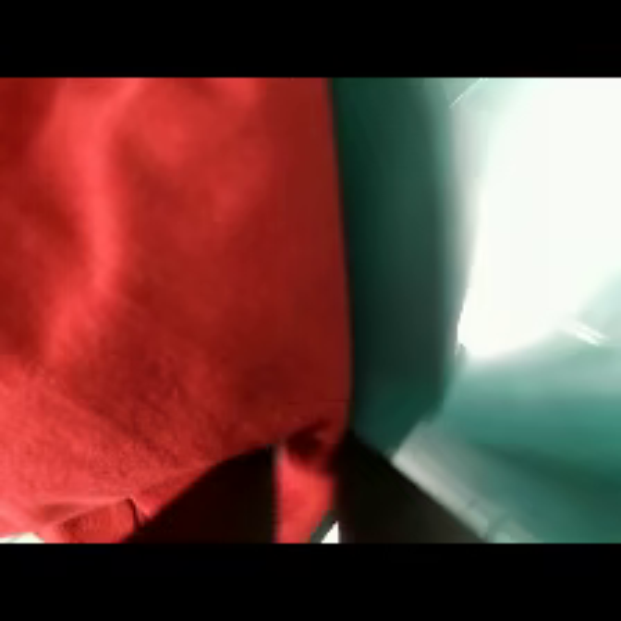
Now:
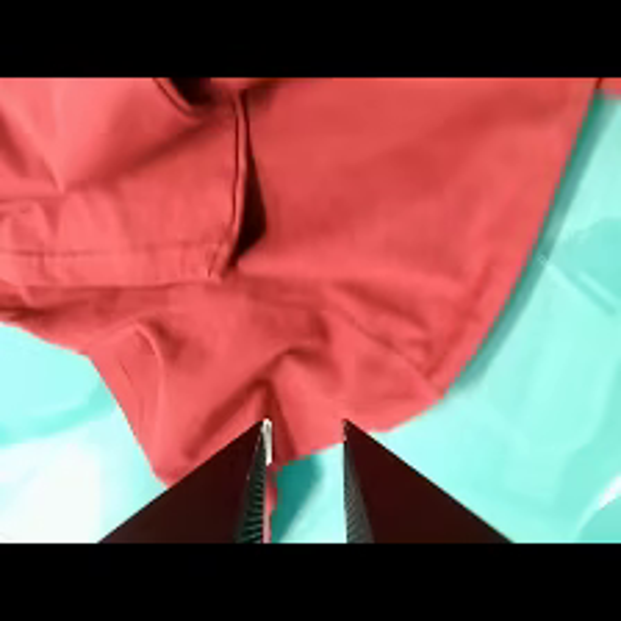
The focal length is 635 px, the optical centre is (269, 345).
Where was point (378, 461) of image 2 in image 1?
on the gripper
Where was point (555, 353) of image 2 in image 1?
out of view
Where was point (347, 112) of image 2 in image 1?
out of view
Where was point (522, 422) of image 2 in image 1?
out of view
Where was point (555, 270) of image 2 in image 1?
out of view
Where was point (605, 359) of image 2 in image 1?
out of view
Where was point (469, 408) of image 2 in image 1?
out of view
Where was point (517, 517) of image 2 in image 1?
out of view
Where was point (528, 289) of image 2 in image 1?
out of view
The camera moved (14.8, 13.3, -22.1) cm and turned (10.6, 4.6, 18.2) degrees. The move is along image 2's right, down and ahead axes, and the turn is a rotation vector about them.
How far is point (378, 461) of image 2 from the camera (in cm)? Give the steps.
Same point in image 1: it moves with the camera, so can't triangulate
Depth ≈ 14.2 cm
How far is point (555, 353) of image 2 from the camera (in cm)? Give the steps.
Same point in image 1: out of view, so can't triangulate
Depth ≈ 24.2 cm
